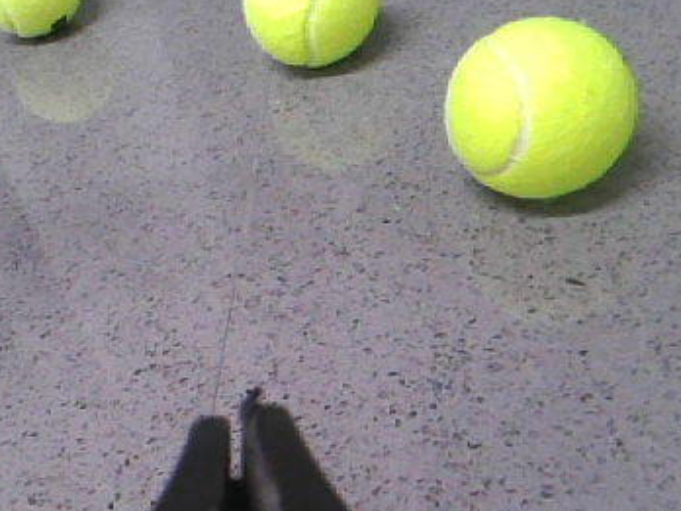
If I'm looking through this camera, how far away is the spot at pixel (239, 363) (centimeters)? The spot at pixel (239, 363) sits about 33.5 centimeters away.
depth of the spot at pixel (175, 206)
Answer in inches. Depth: 16.4 inches.
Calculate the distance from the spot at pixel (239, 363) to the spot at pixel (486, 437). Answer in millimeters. 89 millimeters or so.
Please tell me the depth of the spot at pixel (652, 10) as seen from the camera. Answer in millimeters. 470 millimeters from the camera.
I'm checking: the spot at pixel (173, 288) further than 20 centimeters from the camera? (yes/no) Yes.
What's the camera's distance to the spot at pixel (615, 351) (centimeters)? About 31.2 centimeters from the camera.
